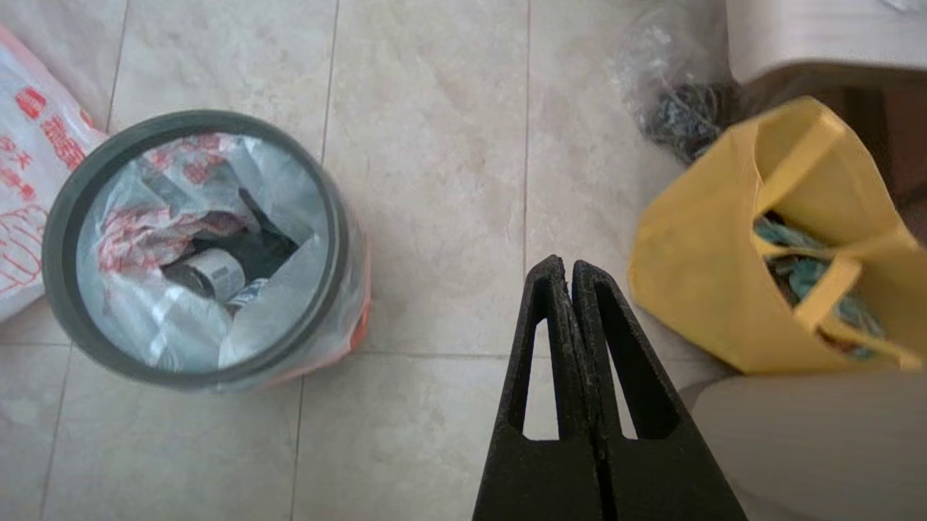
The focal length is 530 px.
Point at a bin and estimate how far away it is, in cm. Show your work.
Location: (74, 205)
Edges: (185, 111), (220, 390)
Size in the image = √((220 − 185)² + (390 − 111)²) = 281 px
Real size ≈ 26.2 cm
Distance = focal length × real size ÷ size in the image = 530 × 26.2 ÷ 281 = 49.4 cm
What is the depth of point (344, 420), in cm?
73.0
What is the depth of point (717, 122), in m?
0.769
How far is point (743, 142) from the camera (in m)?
0.503
